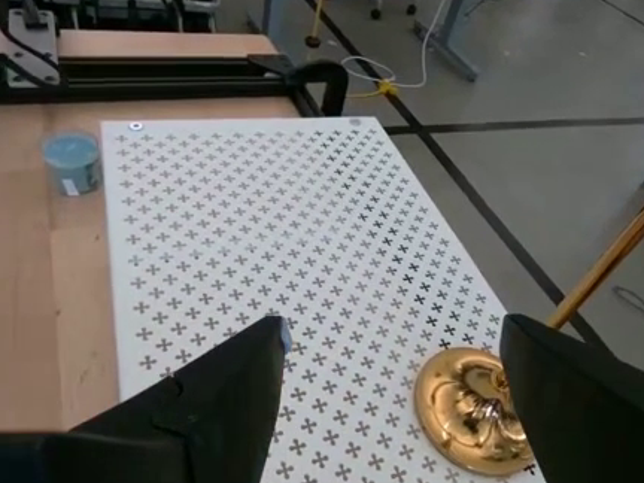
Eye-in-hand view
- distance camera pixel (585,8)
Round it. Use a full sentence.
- From the lens, pixel (585,8) is about 443 cm away.
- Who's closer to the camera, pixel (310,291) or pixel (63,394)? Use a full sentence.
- Of pixel (310,291) and pixel (63,394), the lower depth value goes to pixel (310,291).
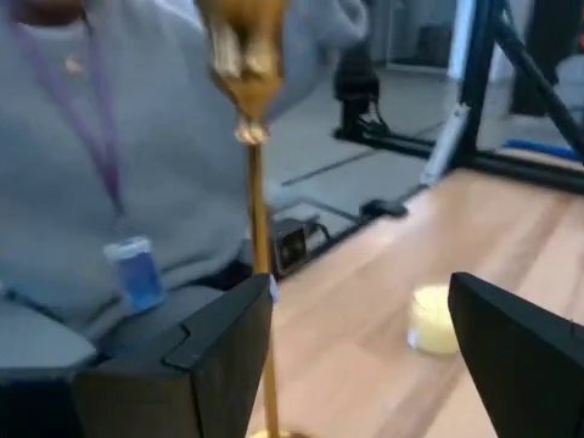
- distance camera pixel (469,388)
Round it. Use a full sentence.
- From the lens, pixel (469,388) is about 27 cm away.
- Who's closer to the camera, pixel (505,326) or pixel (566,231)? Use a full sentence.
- Of pixel (505,326) and pixel (566,231), the lower depth value goes to pixel (505,326).
